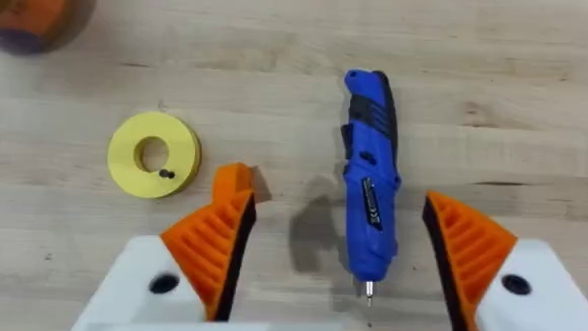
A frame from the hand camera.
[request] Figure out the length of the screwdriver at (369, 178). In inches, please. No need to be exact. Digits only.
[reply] 8
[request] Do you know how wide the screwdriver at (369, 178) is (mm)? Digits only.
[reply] 53
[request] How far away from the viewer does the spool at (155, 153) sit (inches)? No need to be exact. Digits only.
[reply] 15
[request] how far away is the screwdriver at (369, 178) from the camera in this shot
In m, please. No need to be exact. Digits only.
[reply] 0.35
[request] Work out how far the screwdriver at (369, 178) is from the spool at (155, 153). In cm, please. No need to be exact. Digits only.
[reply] 23
